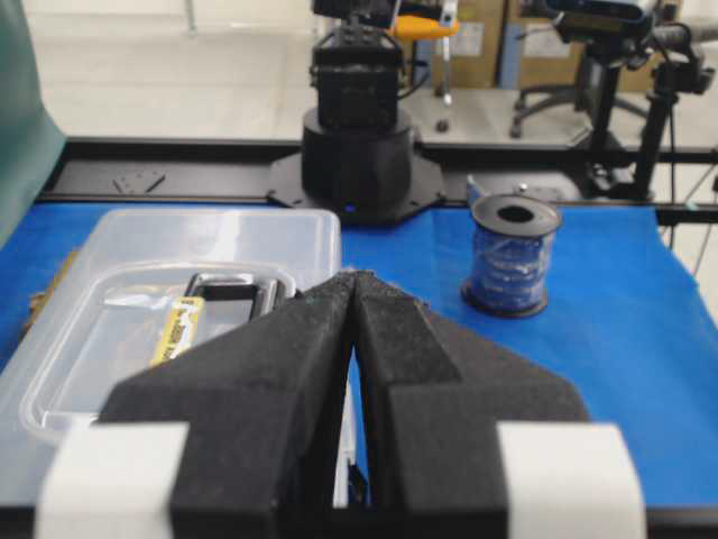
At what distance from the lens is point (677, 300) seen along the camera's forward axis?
0.673 m

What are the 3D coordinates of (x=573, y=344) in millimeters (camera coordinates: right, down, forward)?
(38, 13, 118)

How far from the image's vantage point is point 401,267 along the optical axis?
0.714 meters

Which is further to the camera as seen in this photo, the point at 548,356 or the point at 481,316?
the point at 481,316

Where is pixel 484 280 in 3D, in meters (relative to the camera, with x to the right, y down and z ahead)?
(0.126, 0.014, 0.655)

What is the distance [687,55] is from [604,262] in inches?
9.83

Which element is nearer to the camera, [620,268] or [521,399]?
[521,399]

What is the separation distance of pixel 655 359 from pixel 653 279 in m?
0.655

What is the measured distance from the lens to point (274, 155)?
0.943 meters

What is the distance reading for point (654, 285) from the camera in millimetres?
695

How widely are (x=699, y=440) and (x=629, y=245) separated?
72.3 cm

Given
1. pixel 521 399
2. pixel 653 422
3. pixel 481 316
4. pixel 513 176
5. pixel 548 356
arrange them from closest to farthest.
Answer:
1. pixel 521 399
2. pixel 653 422
3. pixel 548 356
4. pixel 481 316
5. pixel 513 176

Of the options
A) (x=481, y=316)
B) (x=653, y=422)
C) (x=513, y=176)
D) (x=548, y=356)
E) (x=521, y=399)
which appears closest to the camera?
(x=521, y=399)

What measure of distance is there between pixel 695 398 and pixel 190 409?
64mm

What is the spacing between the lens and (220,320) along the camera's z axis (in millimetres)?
567

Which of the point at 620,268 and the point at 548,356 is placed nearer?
the point at 548,356

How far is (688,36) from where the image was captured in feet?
2.497

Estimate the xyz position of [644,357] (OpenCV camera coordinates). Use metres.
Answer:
(0.044, 0.014, 0.105)

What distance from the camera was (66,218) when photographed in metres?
0.795

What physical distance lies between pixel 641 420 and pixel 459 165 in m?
0.862

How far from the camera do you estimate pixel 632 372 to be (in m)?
0.099

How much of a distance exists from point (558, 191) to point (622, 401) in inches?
32.04

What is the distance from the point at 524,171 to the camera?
926 millimetres
